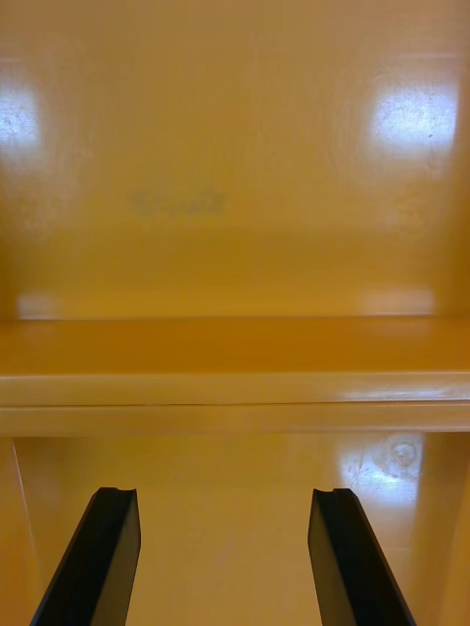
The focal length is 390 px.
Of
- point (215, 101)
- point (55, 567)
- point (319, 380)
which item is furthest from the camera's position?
point (55, 567)

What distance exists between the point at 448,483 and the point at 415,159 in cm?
21.4

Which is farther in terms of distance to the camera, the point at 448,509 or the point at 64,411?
the point at 448,509

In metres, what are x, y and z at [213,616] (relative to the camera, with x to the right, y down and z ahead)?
(-0.010, 0.235, 0.295)

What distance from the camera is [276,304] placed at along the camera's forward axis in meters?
0.223

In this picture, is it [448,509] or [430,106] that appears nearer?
[430,106]

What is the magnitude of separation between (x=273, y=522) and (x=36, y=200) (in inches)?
10.09

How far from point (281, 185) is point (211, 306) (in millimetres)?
77

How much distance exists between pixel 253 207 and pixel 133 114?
76mm

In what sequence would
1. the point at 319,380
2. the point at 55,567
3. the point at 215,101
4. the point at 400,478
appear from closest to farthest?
the point at 319,380, the point at 215,101, the point at 400,478, the point at 55,567

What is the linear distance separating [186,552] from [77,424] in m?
0.166

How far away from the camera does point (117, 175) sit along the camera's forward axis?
0.664 ft

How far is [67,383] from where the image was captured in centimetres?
16.7

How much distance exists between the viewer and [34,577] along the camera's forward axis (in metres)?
0.282

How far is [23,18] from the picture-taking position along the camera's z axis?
0.597 feet

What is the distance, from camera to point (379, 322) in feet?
0.721

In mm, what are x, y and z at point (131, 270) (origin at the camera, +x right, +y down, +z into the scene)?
(-53, -24, 217)

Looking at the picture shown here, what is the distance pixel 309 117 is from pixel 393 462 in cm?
22.0

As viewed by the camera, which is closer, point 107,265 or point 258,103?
point 258,103

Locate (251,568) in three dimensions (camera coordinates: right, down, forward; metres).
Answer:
(0.018, 0.189, 0.282)

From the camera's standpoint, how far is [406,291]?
222 mm

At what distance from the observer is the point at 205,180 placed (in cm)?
20.3

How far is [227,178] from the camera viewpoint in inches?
7.99
